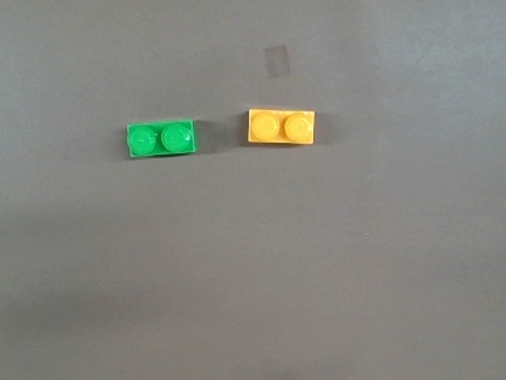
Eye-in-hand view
If the green brick at (161, 136) is towed to the right on screen, is it being pulled toward the small yellow two-stud plastic block at (272, 126)?
=> yes
If the green brick at (161, 136) were slid straight up to the top edge of the photo, would it still be in the left half?
=> yes
